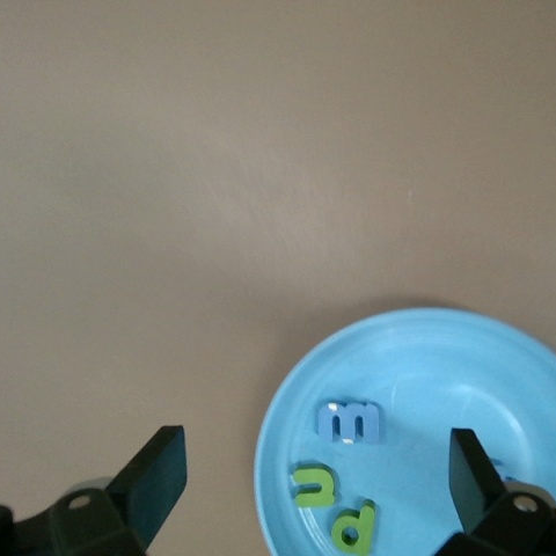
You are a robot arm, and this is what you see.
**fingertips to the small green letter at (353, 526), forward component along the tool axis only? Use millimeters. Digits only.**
93

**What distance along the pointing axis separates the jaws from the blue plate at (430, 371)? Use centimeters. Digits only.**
10.0

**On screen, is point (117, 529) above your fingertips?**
no

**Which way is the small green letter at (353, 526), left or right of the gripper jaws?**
right

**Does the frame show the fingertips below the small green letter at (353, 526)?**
no

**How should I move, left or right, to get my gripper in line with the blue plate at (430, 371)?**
right

